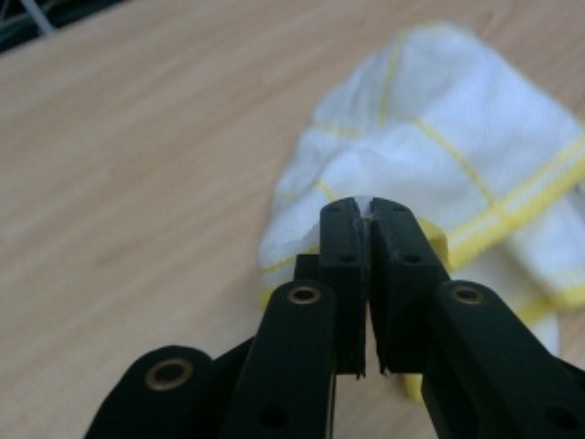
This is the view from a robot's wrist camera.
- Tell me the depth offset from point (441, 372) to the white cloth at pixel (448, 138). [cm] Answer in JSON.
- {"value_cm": 6.6}
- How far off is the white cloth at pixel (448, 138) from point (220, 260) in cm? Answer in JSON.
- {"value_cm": 11.7}
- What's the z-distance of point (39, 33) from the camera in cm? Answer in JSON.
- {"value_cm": 158.5}
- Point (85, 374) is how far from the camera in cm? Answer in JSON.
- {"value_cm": 17.3}
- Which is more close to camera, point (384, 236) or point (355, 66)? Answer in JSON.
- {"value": "point (384, 236)"}
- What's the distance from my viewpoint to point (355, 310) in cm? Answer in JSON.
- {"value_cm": 7.6}
